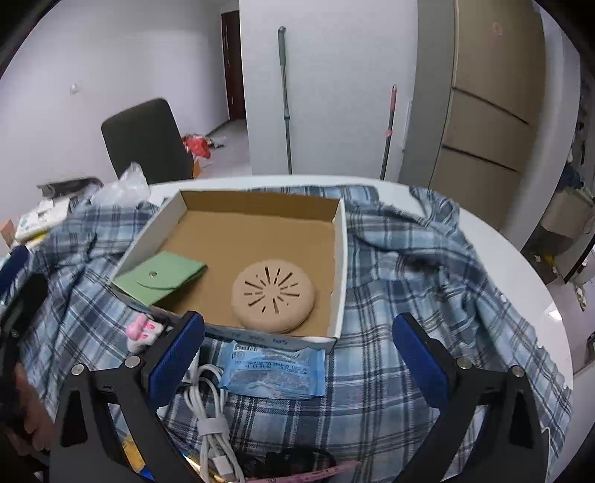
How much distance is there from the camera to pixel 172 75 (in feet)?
5.847

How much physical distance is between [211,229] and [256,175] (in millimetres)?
1252

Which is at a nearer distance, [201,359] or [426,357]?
[426,357]

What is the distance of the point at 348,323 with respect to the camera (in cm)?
20.9

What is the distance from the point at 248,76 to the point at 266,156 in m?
0.528

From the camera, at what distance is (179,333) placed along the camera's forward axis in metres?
0.085

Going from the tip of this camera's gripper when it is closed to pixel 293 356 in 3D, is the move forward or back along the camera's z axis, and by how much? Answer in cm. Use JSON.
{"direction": "forward", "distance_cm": 4.3}

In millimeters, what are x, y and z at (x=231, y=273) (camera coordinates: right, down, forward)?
(-72, 28, 247)

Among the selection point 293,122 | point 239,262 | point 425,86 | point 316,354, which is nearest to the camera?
point 316,354

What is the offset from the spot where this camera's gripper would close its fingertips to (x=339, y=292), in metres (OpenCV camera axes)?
(0.036, 0.001, 0.062)

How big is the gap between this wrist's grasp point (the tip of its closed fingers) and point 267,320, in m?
0.073

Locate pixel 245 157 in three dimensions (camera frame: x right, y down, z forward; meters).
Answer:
(-0.567, -1.007, 2.353)

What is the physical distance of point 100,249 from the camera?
9.93 inches

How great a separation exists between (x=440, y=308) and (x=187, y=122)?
3.157 meters

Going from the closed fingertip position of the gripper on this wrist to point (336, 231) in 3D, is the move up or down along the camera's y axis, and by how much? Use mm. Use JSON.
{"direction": "up", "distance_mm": 57}

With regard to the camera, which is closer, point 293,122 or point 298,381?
point 298,381

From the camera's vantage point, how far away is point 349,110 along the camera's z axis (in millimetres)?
1077

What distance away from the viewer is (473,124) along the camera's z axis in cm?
58.9

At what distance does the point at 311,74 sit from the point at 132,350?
4.341 ft

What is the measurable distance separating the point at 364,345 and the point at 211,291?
164 millimetres

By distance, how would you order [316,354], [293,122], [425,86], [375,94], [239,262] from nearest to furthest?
[316,354]
[239,262]
[425,86]
[375,94]
[293,122]

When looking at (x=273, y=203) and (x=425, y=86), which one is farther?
(x=425, y=86)

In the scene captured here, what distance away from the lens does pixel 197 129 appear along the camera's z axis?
8.692 feet

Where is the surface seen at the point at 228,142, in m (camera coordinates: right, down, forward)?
(-0.911, -1.415, 2.747)

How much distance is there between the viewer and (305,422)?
14.2cm

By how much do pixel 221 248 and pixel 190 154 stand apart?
1.118m

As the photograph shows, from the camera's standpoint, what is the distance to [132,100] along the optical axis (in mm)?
1369
